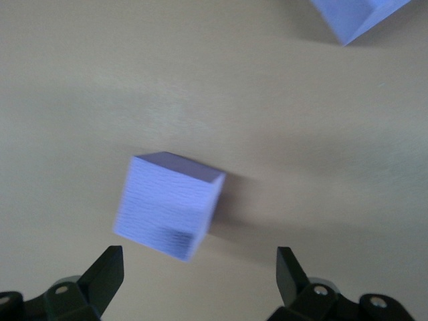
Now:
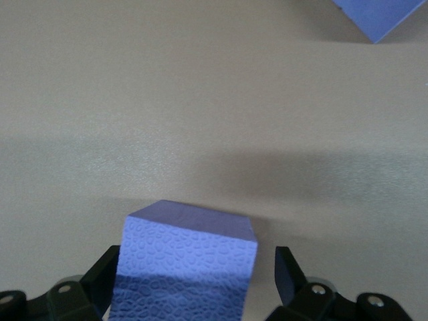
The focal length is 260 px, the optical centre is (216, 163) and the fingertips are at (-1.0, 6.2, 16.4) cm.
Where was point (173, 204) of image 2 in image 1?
[171, 155]
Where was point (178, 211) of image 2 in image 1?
[172, 160]
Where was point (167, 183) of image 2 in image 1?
[169, 139]
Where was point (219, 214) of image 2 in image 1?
[202, 166]
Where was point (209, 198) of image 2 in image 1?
[199, 155]
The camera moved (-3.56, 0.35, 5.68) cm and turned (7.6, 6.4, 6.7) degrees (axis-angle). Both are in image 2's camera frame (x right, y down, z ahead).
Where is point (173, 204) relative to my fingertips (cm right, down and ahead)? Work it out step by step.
Same point in image 1: (171, 155)
Lens distortion: small
Corrected for the turn = (171, 155) rotated by (-7.6, -6.4, -6.7) degrees = (141, 197)
Disparity in x = 141 - 173 = -32 px
Pixels from centre = 141 - 216 = -75 px
Depth = (focal length * move right - pixels from centre * move ahead) / disparity = (260 * (-3.56) - (-75) * 5.68) / (-32) = (-925.6 - (-426)) / (-32) = -499.6 / (-32) = 15.6 cm
Right of the camera = (x - centre x) * depth / focal length = (173 - 216) * 15.6 / 260 = -2.6 cm
Down from the camera = (y - centre y) * depth / focal length = (204 - 163) * 15.6 / 260 = 2.5 cm
From the fingertips = (right, down, depth) - fingertips = (-2.6, 2.5, 15.6) - (-1.0, 6.2, 16.4) = (-1.6, -3.7, -0.8) cm
Between the fingers? no
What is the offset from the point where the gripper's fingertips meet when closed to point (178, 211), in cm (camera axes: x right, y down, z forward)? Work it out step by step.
Same point in image 1: (172, 160)
Lens distortion: small
Corrected for the turn = (172, 160) rotated by (-7.6, -6.4, -6.7) degrees = (143, 202)
Disparity in x = 143 - 178 = -35 px
Pixels from centre = 143 - 216 = -73 px
Depth = (focal length * move right - pixels from centre * move ahead) / disparity = (260 * (-3.56) - (-73) * 5.68) / (-35) = (-925.6 - (-414.64)) / (-35) = -510.96 / (-35) = 14.6 cm
Right of the camera = (x - centre x) * depth / focal length = (178 - 216) * 14.6 / 260 = -2.1 cm
Down from the camera = (y - centre y) * depth / focal length = (211 - 163) * 14.6 / 260 = 2.7 cm
From the fingertips = (right, down, depth) - fingertips = (-2.1, 2.7, 14.6) - (-1.0, 6.2, 16.4) = (-1.1, -3.5, -1.8) cm
Between the fingers? no
